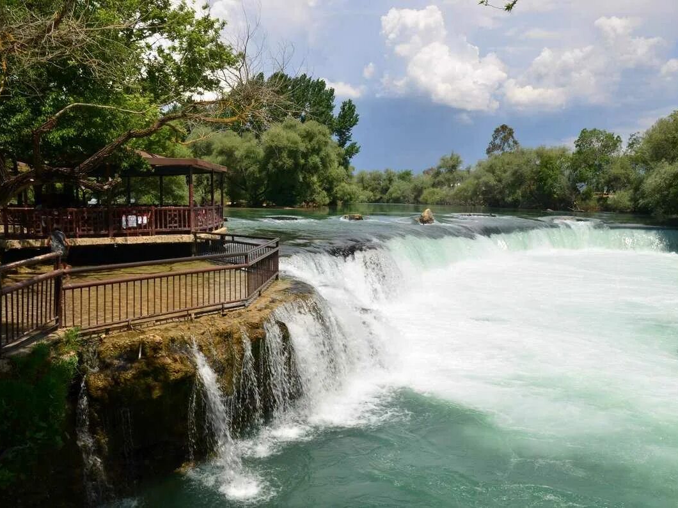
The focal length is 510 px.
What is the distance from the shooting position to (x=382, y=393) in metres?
10.5

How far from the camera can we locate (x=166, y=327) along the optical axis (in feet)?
25.5

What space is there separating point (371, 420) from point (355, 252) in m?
10.1

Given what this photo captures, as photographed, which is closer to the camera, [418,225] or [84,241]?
[84,241]

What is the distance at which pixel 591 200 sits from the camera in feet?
208

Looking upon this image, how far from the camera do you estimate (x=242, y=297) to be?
9713 mm

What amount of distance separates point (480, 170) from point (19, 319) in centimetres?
7611

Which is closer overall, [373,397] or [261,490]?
[261,490]

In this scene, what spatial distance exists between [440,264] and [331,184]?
3927cm

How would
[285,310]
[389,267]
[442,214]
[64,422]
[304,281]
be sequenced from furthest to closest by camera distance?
[442,214]
[389,267]
[304,281]
[285,310]
[64,422]

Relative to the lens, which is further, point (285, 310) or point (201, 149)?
point (201, 149)

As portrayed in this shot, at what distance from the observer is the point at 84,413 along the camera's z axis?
6.64 meters

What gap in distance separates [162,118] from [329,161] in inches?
2027

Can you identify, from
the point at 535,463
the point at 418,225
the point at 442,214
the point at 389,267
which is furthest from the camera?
the point at 442,214

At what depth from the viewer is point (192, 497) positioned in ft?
22.4

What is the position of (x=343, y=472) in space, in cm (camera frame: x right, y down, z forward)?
(6, 326, 764)

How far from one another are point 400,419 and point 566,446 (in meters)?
2.78

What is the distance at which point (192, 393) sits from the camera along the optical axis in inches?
294

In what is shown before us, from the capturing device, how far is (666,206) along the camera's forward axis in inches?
1689

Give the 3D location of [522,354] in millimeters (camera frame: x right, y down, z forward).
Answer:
(4530, 2488, 12515)

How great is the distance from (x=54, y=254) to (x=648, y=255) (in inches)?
1341

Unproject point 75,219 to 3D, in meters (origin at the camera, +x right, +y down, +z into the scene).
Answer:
(-7.11, -0.93, 14.06)

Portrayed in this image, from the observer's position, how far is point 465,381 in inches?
430
